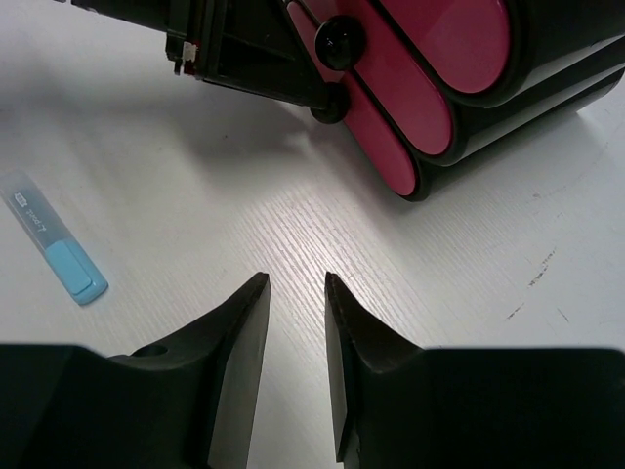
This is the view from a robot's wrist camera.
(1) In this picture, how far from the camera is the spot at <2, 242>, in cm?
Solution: 28.0
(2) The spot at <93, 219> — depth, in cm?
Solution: 28.8
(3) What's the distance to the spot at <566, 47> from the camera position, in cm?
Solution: 15.7
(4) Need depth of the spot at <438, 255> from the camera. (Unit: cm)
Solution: 29.3
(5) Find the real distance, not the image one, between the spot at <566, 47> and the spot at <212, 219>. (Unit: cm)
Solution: 23.6
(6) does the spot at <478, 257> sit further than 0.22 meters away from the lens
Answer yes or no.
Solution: Yes.
